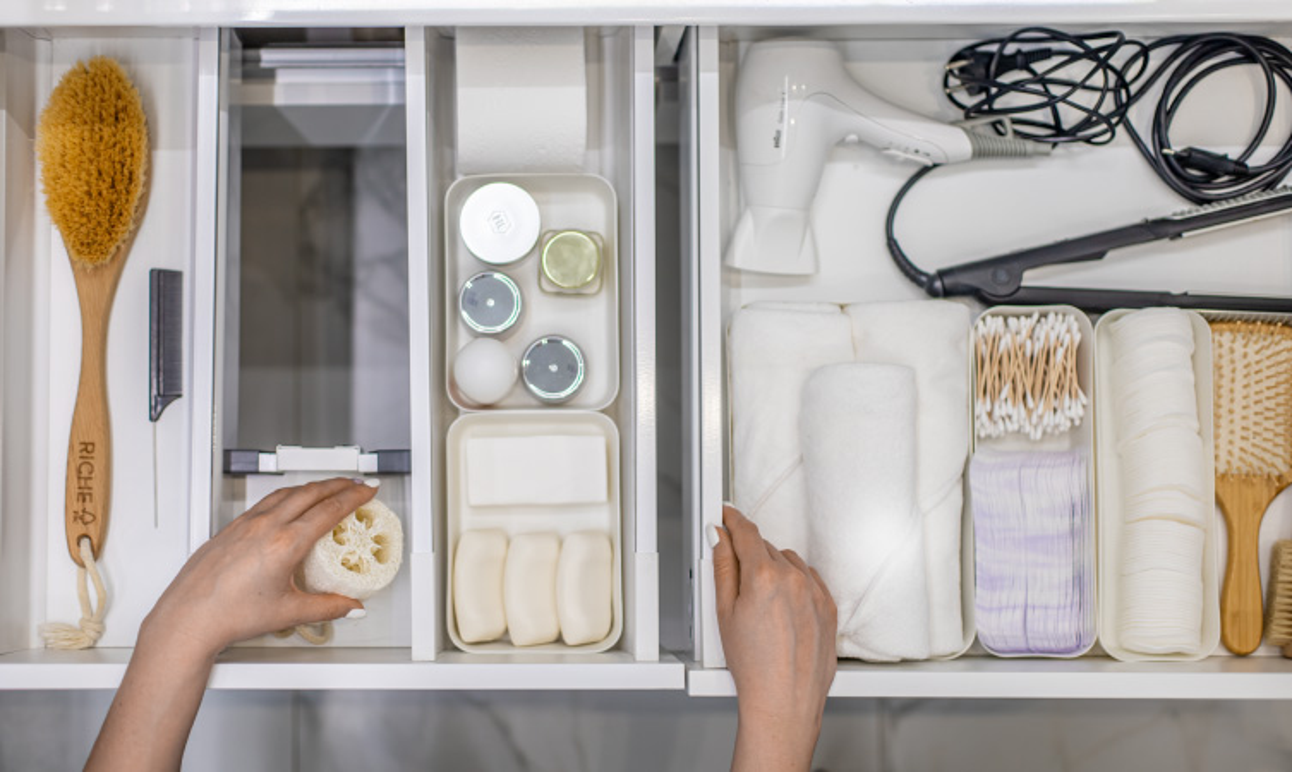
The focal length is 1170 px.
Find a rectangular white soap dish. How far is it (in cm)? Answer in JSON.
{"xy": [532, 513], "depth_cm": 80.6}
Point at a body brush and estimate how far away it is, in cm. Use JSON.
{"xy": [98, 258], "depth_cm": 78.1}
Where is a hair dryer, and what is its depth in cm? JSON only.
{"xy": [805, 139], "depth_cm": 77.6}
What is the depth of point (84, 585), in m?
0.781
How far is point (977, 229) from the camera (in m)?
0.823
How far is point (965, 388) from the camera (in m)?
0.761
